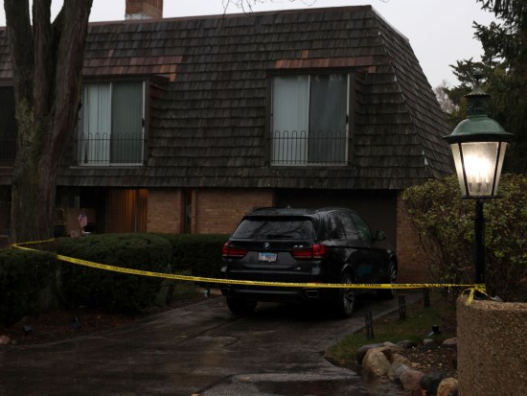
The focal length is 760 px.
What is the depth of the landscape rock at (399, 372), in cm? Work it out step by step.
Edge pixels: (400, 363), (400, 382)
Physical span ≈ 21.2 cm
Span in pixels = 382 - 363 = 19 px
Distance from the camera = focal length × physical span / span in pixels = 760 × 21.2 / 19 = 848.0 cm
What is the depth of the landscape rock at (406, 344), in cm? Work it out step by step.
Edge pixels: (396, 344), (418, 344)
Physical span ≈ 27.8 cm
Span in pixels = 418 - 396 = 22 px
Distance from the camera = focal length × physical span / span in pixels = 760 × 27.8 / 22 = 960.4 cm
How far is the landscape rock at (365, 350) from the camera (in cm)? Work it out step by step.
Edge pixels: (357, 363), (380, 343)
Physical span ≈ 36.6 cm
Span in pixels = √((380 - 357)² + (363 - 343)²) = 30 px
Distance from the camera = focal length × physical span / span in pixels = 760 × 36.6 / 30 = 927.2 cm
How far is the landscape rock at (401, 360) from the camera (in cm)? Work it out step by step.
Edge pixels: (391, 360), (411, 363)
Physical span ≈ 22.7 cm
Span in pixels = √((411 - 391)² + (363 - 360)²) = 20 px
Distance from the camera = focal length × physical span / span in pixels = 760 × 22.7 / 20 = 862.6 cm
